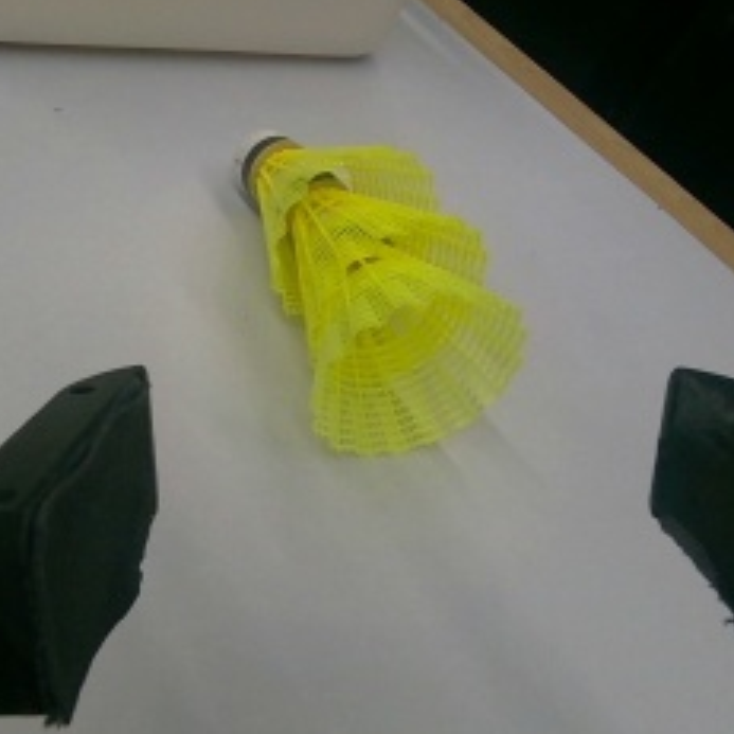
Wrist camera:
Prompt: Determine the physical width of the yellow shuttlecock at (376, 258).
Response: Around 6.5 centimeters, I'd say.

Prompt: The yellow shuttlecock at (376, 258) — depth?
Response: It's about 19.9 centimeters away.

